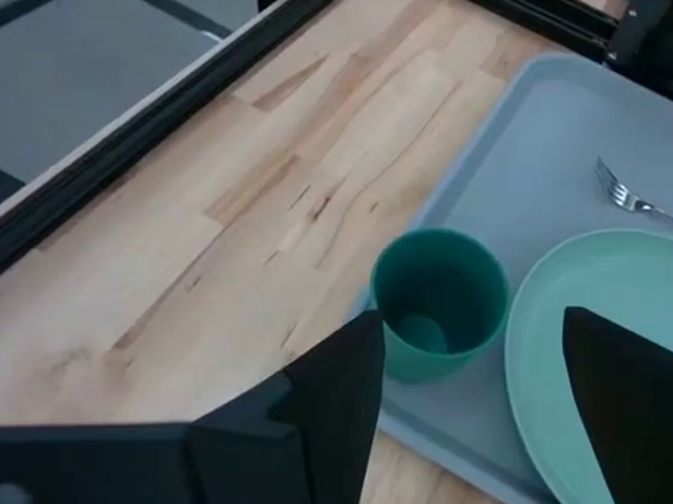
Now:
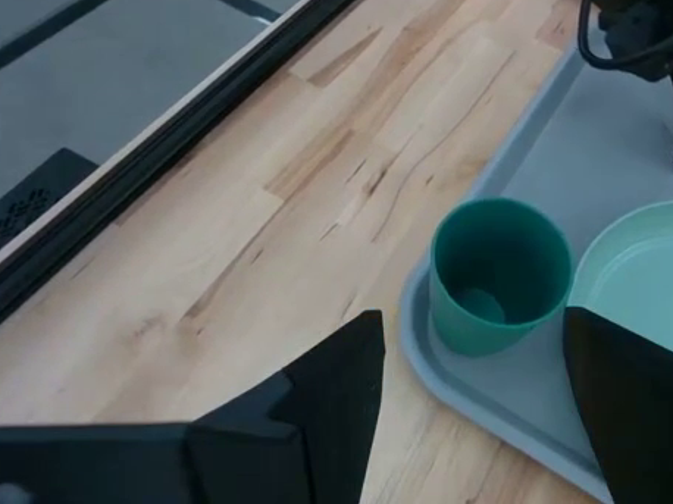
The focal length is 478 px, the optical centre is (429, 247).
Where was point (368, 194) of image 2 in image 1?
[311, 221]
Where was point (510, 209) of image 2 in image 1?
[451, 238]
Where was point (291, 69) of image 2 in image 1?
[235, 92]
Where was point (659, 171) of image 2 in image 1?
[593, 202]
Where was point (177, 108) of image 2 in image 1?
[111, 128]
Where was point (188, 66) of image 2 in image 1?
[131, 80]
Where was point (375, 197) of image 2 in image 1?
[319, 224]
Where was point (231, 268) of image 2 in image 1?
[166, 296]
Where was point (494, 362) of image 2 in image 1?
[436, 389]
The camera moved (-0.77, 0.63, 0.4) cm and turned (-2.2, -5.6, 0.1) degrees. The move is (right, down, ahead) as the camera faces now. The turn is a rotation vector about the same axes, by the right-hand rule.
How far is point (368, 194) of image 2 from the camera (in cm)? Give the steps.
Same point in image 1: (311, 221)
Lens distortion: small
With the camera's turn undone = (311, 221) rotated by (2.2, 5.6, -0.1) degrees = (359, 203)
Shift in x = 359 − 368 = -9 px, too small to triangulate
Depth by eye ≈ 39.2 cm
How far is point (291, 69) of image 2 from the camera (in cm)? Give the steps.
Same point in image 1: (235, 92)
Lens distortion: small
With the camera's turn undone = (235, 92) rotated by (2.2, 5.6, -0.1) degrees = (285, 77)
Shift in y = 77 − 69 = 8 px, too small to triangulate
Depth by eye ≈ 44.8 cm
